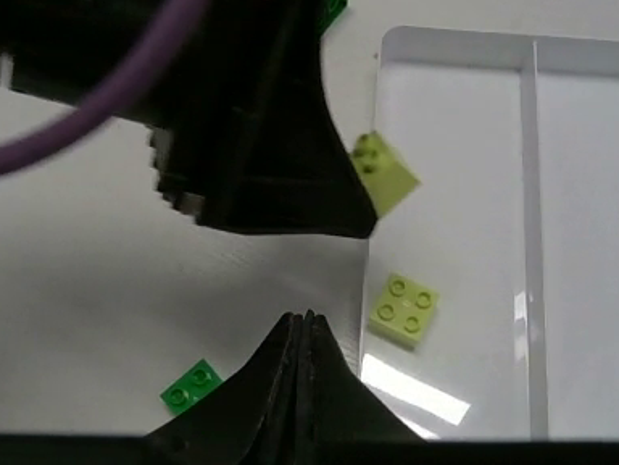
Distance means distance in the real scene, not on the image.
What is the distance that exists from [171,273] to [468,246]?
0.611 ft

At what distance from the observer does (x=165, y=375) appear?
37.1cm

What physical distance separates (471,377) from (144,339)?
7.70 inches

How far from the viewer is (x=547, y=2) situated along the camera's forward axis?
467mm

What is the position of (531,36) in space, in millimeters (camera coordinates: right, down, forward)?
(145, -128, 413)

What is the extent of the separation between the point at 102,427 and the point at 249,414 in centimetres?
30.8

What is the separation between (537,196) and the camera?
0.39 m

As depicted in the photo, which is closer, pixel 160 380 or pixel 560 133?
pixel 160 380

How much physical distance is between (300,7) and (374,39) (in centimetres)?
26.3

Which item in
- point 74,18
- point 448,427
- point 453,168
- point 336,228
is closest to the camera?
point 74,18

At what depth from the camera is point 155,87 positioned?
21.4 centimetres

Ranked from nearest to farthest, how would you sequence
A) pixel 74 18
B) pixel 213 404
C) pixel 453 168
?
pixel 213 404 < pixel 74 18 < pixel 453 168

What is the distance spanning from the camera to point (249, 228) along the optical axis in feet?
0.84

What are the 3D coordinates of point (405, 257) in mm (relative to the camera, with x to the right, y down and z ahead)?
(60, 16, 393)

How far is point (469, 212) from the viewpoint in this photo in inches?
15.86

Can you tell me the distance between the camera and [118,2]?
0.671ft

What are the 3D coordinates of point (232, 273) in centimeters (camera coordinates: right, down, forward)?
(-4.7, 2.6, 39.4)

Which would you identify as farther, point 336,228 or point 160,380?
point 160,380

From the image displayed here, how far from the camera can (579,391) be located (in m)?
0.36

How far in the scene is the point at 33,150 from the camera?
16.7cm

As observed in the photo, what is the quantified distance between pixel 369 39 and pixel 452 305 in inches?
8.02

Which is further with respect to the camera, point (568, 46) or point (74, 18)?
point (568, 46)

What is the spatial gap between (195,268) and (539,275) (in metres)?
0.21
